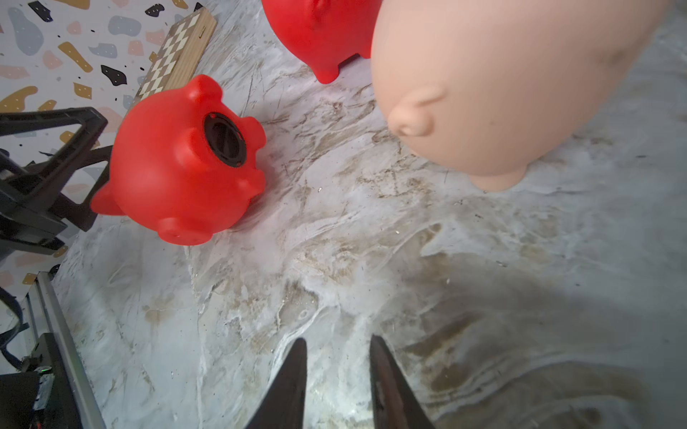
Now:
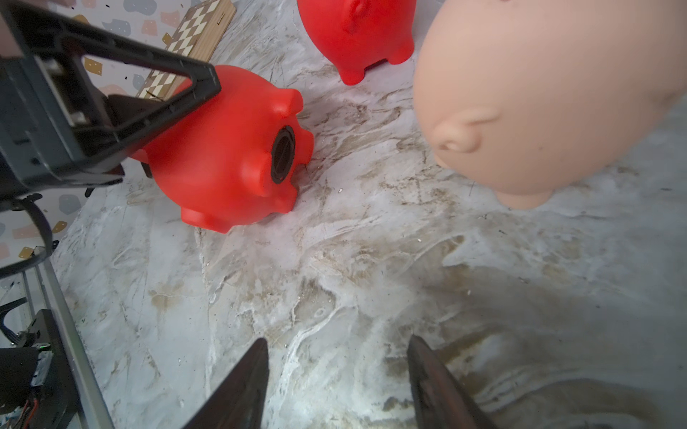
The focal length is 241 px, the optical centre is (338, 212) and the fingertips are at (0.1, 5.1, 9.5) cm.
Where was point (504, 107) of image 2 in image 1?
[449, 83]
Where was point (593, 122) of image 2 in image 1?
[542, 88]
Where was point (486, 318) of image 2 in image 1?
[466, 306]
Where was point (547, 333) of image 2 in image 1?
[527, 316]
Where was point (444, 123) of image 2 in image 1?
[396, 108]
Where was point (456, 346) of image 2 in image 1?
[437, 337]
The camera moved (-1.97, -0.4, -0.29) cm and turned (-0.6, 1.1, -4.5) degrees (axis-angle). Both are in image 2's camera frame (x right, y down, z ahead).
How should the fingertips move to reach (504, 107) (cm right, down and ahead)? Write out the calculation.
Same point in image 1: (449, 83)
Lens distortion: small
Corrected for the turn = (449, 83) rotated by (0.6, -1.1, 4.5) degrees = (454, 90)
Parallax in x = 454 - 504 = -50 px
Pixels from centre = 454 - 338 = 116 px
Depth = (focal length * move right - pixels from centre * move ahead) / parallax = (241 * (-1.97) - 116 * (-0.29)) / (-50) = (-474.77 - (-33.64)) / (-50) = -441.13 / (-50) = 8.8 cm
Right of the camera: about 6.1 cm
Down from the camera: about -3.6 cm
Offset = (right, down, depth) - fingertips = (6.1, -3.6, 8.8) - (0.1, 5.1, 9.5) = (6.0, -8.7, -0.7) cm
Between the fingers? no
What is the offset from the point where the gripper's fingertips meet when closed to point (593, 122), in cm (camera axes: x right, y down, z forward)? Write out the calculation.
Same point in image 1: (542, 88)
Lens distortion: small
Corrected for the turn = (542, 88) rotated by (0.6, -1.1, 4.5) degrees = (544, 103)
Parallax in x = 544 - 593 = -49 px
Pixels from centre = 544 - 338 = 206 px
Depth = (focal length * move right - pixels from centre * move ahead) / parallax = (241 * (-1.97) - 206 * (-0.29)) / (-49) = (-474.77 - (-59.74)) / (-49) = -415.03 / (-49) = 8.5 cm
Right of the camera: about 9.0 cm
Down from the camera: about -3.0 cm
Offset = (right, down, depth) - fingertips = (9.0, -3.0, 8.5) - (0.1, 5.1, 9.5) = (8.9, -8.1, -1.0) cm
Between the fingers? no
